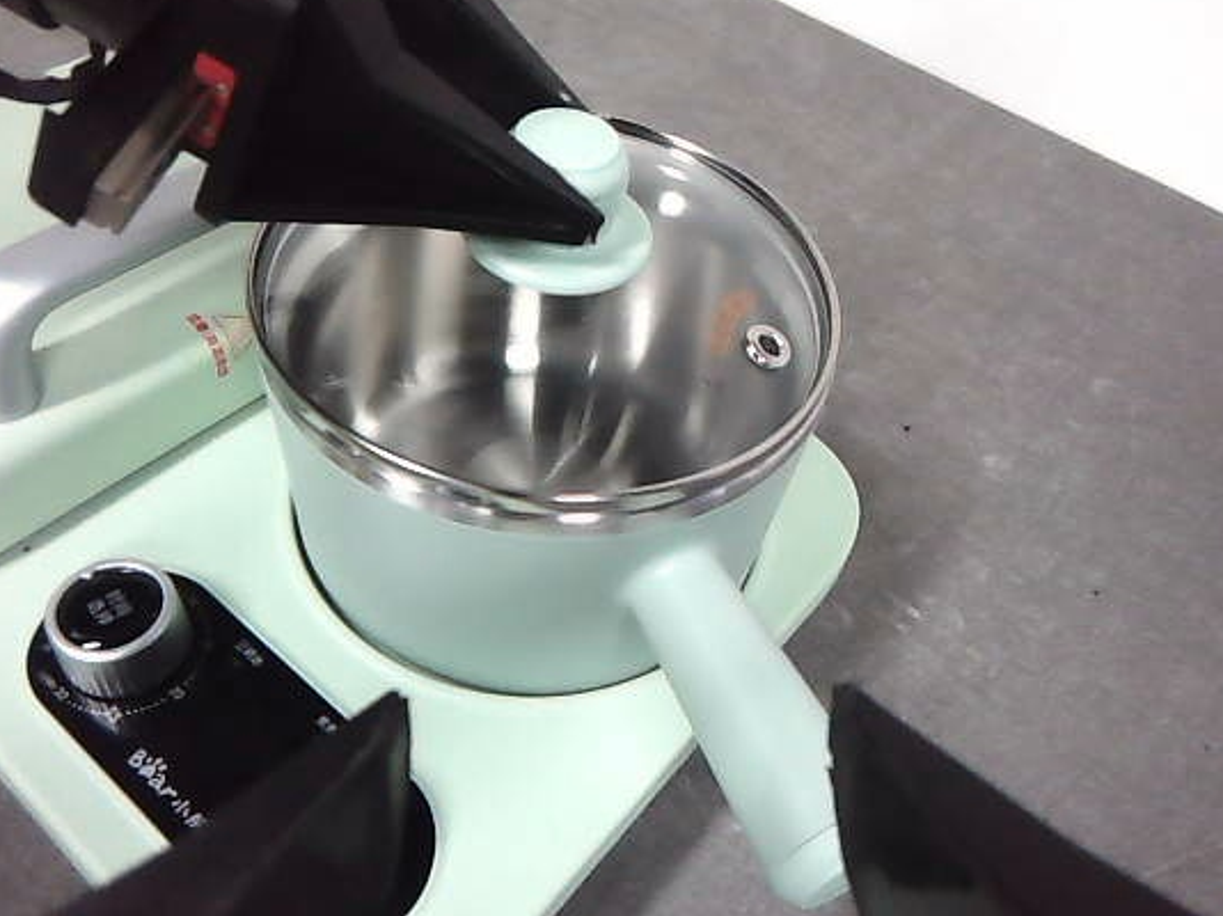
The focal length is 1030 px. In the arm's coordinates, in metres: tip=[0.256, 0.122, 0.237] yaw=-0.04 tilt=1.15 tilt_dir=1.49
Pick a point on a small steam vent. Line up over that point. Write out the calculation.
Small steam vent: at (763, 344)
Going straight down, the gripper lands: below the picture
Offset right in the picture: about 0.042 m
Offset up in the picture: about 0.148 m
Picture right, in the arm's axes = (cos(yaw), sin(yaw)) = (cos(-0.04), sin(-0.04)) = (0.999, -0.040)
Picture up, in the arm's axes = (-sin(yaw), cos(yaw)) = (0.040, 0.999)
Move = offset right * picture right + offset up * picture up = 0.042 * (0.999, -0.040) + 0.148 * (0.040, 0.999) = (0.048, 0.146) m
Goal = tip + move = (0.256, 0.122) + (0.048, 0.146) = (0.304, 0.268) m
Length of the move = sqrt(0.048^2 + 0.146^2) = 0.154 m
Lined up before the move (within 0.02 m)? 0.154 >= 0.02, so no
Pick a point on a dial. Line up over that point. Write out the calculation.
Dial: at (115, 617)
Going straight down, the gripper lands: below the picture
Offset right in the picture: about -0.123 m
Offset up in the picture: about 0.101 m
Picture right, in the arm's axes = (cos(yaw), sin(yaw)) = (cos(-0.04), sin(-0.04)) = (0.999, -0.040)
Picture up, in the arm's axes = (-sin(yaw), cos(yaw)) = (0.040, 0.999)
Move = offset right * picture right + offset up * picture up = -0.123 * (0.999, -0.040) + 0.101 * (0.040, 0.999) = (-0.119, 0.106) m
Goal = tip + move = (0.256, 0.122) + (-0.119, 0.106) = (0.137, 0.228) m
Length of the move = sqrt((-0.119)^2 + 0.106^2) = 0.159 m
Lined up before the move (within 0.02 m)? 0.159 >= 0.02, so no
